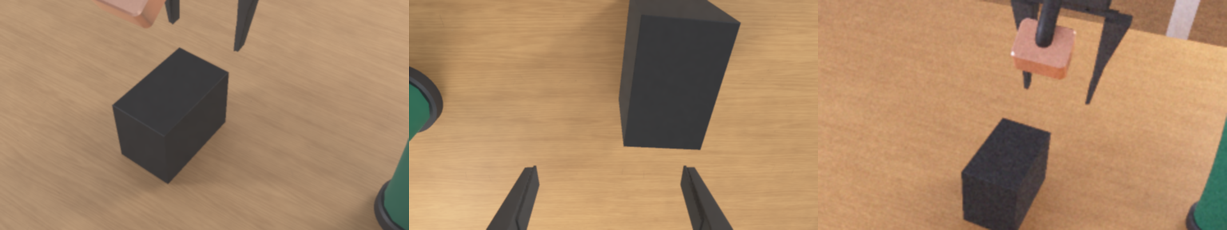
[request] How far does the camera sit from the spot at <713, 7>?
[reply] 272mm
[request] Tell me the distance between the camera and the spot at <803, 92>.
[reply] 380mm
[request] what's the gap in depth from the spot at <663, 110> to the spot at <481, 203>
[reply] 200mm
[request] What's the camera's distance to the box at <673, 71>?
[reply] 249mm
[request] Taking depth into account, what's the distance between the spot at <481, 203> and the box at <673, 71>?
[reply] 391mm
